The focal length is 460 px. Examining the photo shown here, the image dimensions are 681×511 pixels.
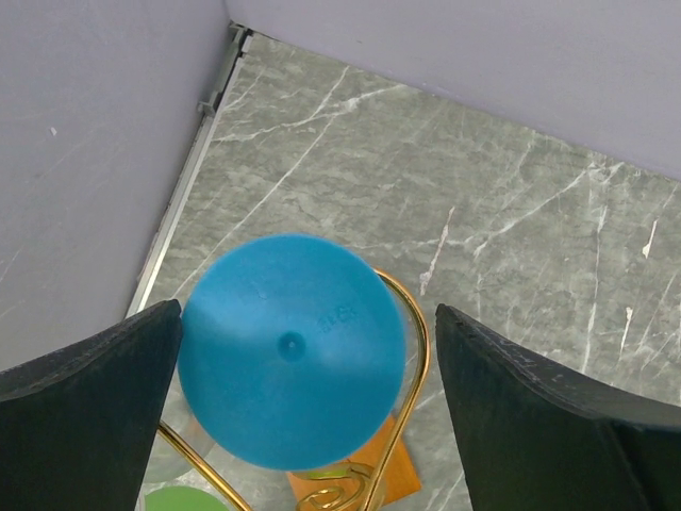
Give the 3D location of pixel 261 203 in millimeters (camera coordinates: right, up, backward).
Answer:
(-88, 57, -505)

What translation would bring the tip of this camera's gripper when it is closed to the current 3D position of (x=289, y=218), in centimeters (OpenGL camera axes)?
(-4.5, 5.9, -35.6)

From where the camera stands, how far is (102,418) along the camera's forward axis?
0.318 ft

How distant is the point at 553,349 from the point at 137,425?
0.483m

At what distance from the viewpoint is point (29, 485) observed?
0.073 metres

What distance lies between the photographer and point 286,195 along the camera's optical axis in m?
0.508

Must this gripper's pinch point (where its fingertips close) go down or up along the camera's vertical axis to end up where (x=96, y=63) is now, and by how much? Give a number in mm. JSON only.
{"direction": "up", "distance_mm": 158}

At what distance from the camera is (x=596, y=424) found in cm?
6.1

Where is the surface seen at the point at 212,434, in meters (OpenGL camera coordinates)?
(-0.040, -0.055, -0.140)

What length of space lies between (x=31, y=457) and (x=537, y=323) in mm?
509

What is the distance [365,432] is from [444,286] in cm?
37.7

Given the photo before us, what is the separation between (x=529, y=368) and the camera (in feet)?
0.306

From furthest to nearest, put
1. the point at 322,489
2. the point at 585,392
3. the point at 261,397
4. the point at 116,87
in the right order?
1. the point at 322,489
2. the point at 116,87
3. the point at 261,397
4. the point at 585,392

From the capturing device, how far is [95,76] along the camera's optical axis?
1.078ft

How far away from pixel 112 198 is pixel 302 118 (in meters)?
0.223

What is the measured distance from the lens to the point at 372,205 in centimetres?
51.1

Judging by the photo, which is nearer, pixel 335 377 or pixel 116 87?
pixel 335 377

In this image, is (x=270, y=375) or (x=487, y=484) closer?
(x=487, y=484)

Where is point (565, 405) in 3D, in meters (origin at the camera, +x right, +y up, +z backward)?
(0.035, -0.023, -0.072)

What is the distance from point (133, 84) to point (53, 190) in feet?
0.389

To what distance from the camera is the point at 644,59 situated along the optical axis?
39.2 cm

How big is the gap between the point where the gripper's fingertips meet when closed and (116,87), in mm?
311

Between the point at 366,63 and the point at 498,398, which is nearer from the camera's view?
the point at 498,398

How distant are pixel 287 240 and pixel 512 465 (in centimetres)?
9.2

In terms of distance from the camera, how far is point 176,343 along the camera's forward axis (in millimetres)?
144

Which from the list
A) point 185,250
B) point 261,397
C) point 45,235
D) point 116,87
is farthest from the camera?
point 185,250

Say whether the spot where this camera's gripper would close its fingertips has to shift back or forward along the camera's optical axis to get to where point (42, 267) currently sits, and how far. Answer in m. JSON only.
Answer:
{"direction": "forward", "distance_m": 0.188}
